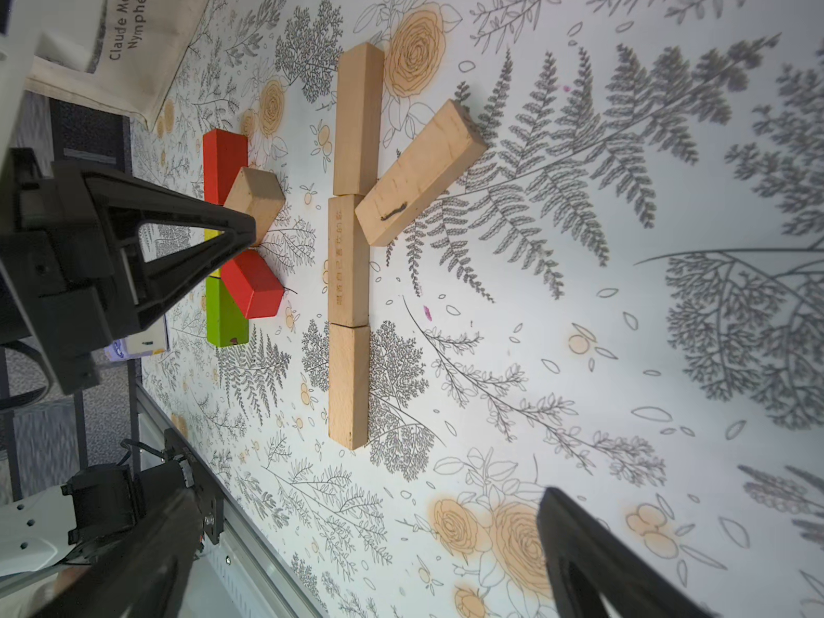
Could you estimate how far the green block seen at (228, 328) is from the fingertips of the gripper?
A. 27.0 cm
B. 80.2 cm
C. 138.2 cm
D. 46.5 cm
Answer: A
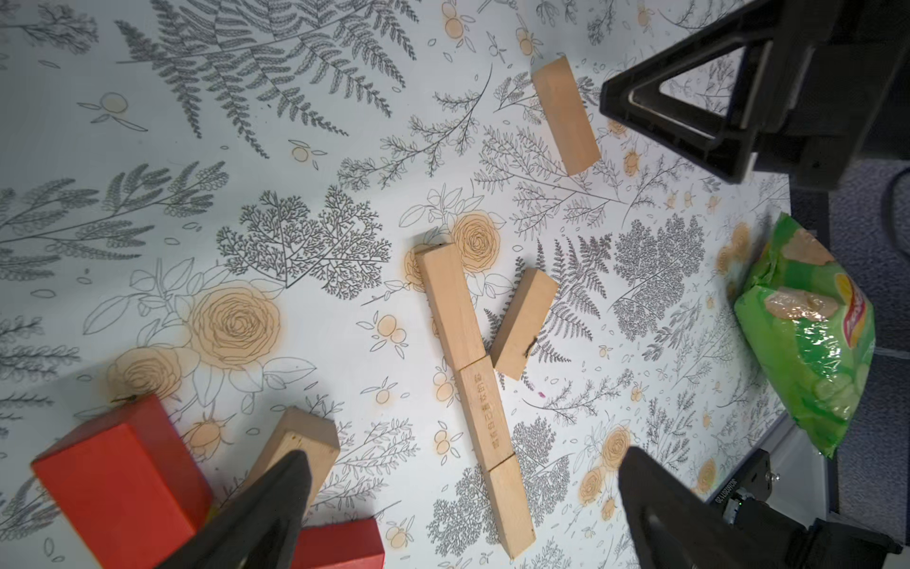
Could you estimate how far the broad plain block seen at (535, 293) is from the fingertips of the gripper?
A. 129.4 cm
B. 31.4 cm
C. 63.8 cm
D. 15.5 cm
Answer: D
